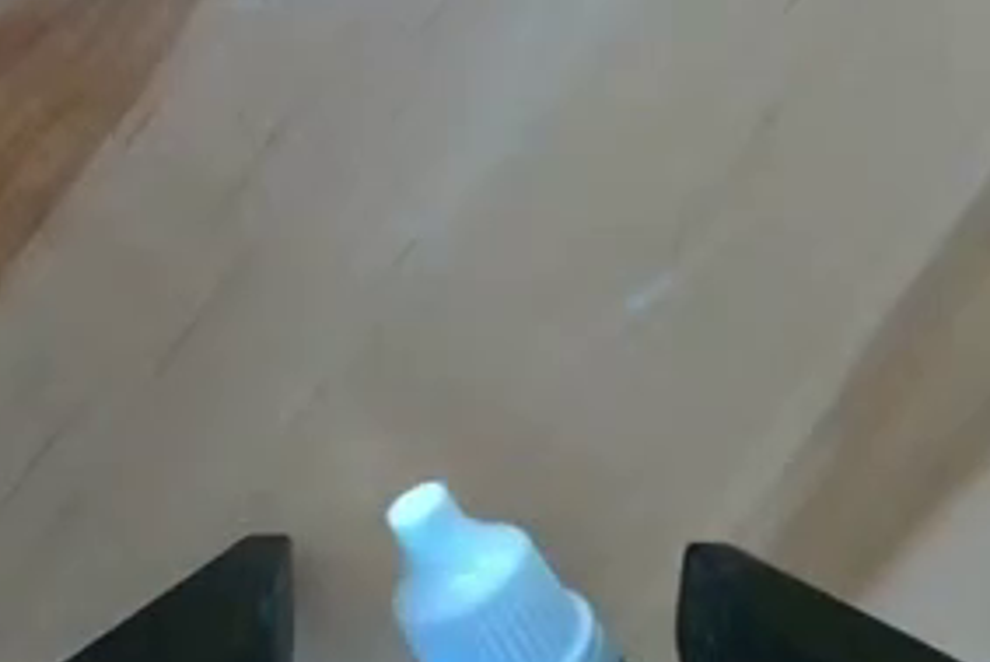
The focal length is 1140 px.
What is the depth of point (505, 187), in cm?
10.4
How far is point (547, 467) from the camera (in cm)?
11.2
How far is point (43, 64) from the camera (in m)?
0.088
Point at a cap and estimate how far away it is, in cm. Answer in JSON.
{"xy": [512, 649], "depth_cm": 9.7}
